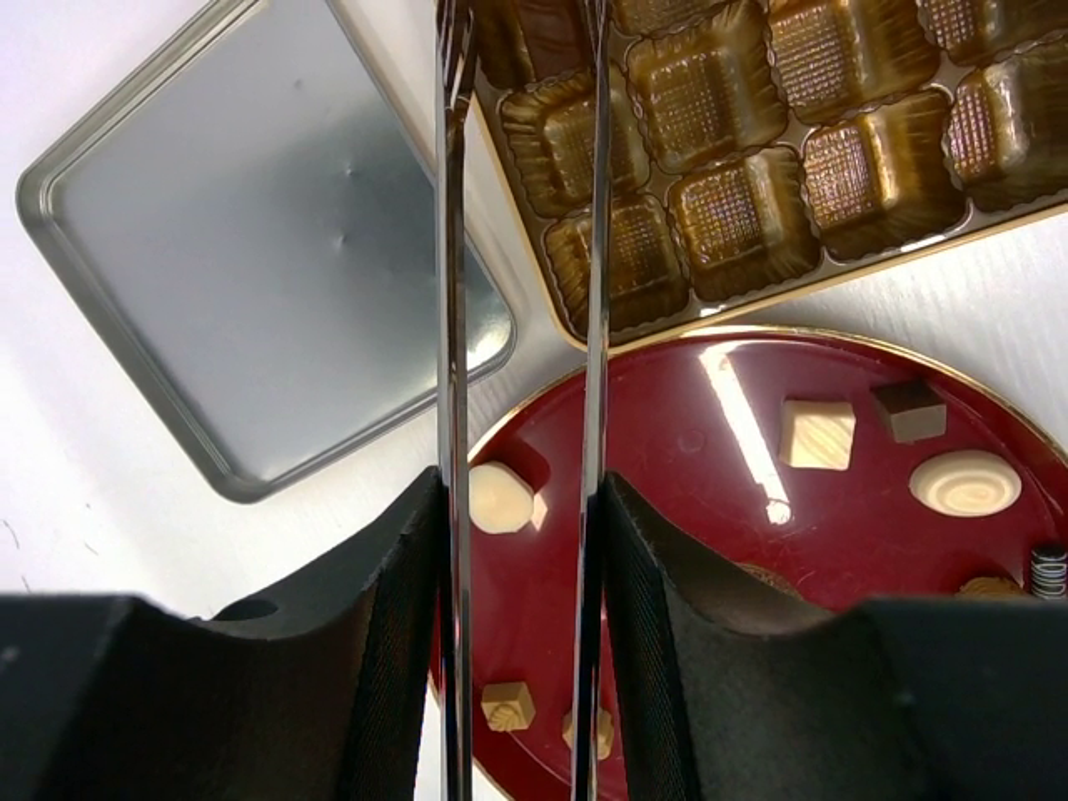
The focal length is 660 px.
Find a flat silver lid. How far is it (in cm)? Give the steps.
Pixel: (251, 251)
Edge pixels: (145, 62), (396, 424)
Apparent span = √((396 - 145)² + (424 - 62)²) = 441 px
Physical span ≈ 18.9 cm
Distance = focal length × physical span / apparent span = 660 × 18.9 / 441 = 28.3 cm
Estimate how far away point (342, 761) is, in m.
0.066
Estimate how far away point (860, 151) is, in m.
0.231
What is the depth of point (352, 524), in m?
0.338
